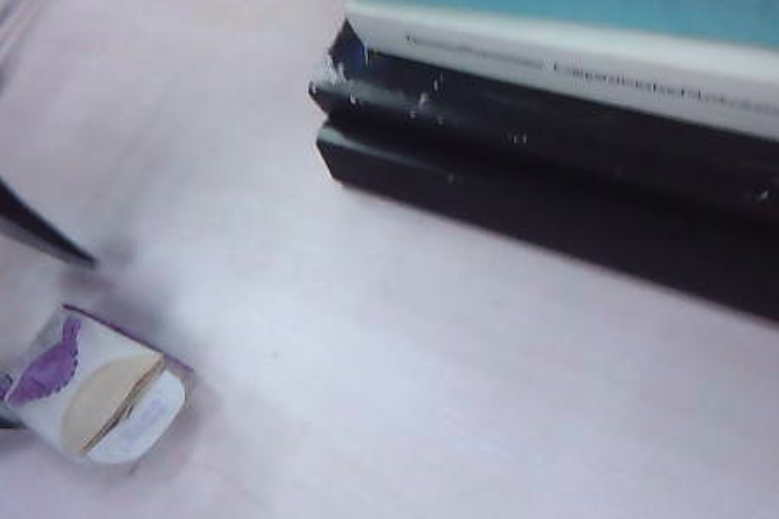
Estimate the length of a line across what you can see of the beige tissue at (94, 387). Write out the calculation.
Physical span ≈ 5.3 cm
Opposite edges: (54, 447), (130, 336)
Span in the image = √((130 - 54)² + (447 - 336)²) = 135 px
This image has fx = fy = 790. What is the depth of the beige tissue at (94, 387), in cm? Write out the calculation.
Distance from the camera = focal length · physical span / span in the image = 790 · 5.3 / 135 = 31.0 cm
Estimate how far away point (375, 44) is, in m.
0.309
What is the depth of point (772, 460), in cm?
24.2
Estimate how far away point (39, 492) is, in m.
0.349
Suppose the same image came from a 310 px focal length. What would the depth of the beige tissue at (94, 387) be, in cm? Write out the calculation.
Distance from the camera = focal length · physical span / span in the image = 310 · 5.3 / 135 = 12.2 cm
